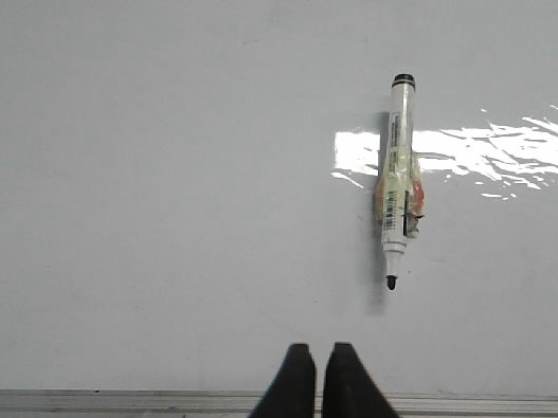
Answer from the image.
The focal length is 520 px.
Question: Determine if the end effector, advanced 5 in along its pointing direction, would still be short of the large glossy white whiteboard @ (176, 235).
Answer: Yes

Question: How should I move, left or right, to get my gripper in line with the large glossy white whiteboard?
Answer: left

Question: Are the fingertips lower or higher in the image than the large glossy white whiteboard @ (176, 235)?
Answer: Lower

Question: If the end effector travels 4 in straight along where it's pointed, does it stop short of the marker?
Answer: Yes

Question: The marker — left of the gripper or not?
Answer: No

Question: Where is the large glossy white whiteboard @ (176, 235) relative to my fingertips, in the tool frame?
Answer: 3.3 in to the left, 1.6 in down, 7.8 in forward

